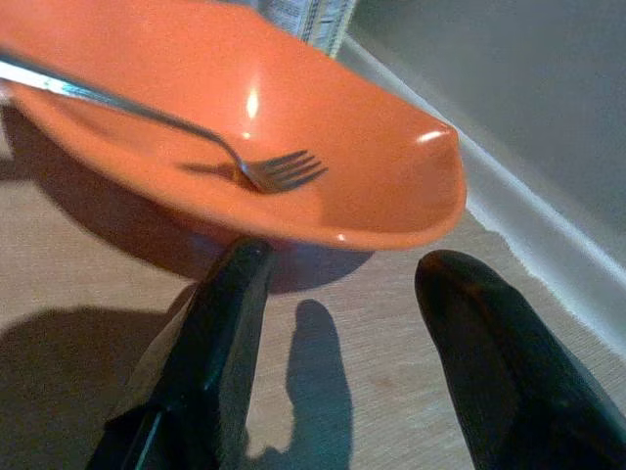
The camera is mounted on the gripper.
Measure the surface at <581, 280> to the metal fork near <264, 168>, straight line. In centimeters, please. A rough figure will do. Just the number.
21

the camera and the metal fork near <264, 168> more than 36 cm apart? (Y/N)
N.

Estimate depth: the surface at <330, 397>. In centimeters, please. A rough figure will do. Just the number.
13

How far from the surface at <323, 310> is the surface at <604, 20>? In centimeters, please. A rough figure will do. Just the number.
25

Measure how far the surface at <330, 397> and the surface at <19, 237> are from each other. In centimeters, please. A rough figure will do. Just the number.
12

